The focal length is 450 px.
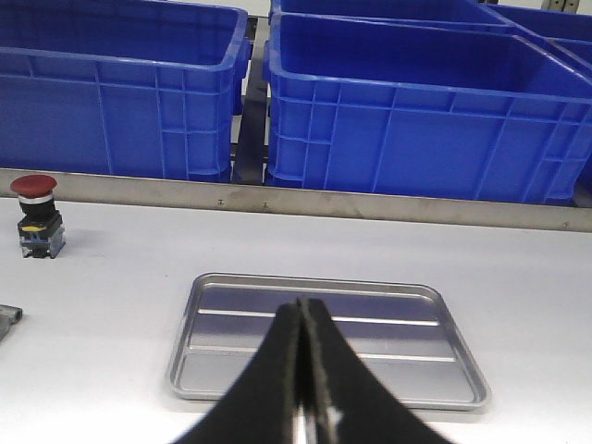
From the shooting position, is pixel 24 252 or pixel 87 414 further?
pixel 24 252

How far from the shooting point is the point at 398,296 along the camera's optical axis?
17.63 inches

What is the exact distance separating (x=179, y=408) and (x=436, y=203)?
40.5 cm

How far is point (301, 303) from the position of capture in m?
0.11

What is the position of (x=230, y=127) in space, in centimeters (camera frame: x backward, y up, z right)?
(-57.4, 10.6, -7.9)

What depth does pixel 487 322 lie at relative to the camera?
1.400 feet

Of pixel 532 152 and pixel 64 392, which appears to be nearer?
pixel 64 392

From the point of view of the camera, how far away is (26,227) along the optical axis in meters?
0.44

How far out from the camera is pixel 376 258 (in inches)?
20.09

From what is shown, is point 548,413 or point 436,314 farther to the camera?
point 436,314

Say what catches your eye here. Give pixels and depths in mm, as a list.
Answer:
- red push-button (37, 217): 441 mm

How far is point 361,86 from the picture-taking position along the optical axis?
0.51m

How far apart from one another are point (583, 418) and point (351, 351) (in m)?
0.34

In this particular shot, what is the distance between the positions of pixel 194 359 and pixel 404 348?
173 millimetres

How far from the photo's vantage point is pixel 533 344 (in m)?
0.41

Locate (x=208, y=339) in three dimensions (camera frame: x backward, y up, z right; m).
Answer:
(-0.372, -0.104, -0.069)

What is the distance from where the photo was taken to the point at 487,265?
518mm

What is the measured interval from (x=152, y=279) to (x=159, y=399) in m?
0.14
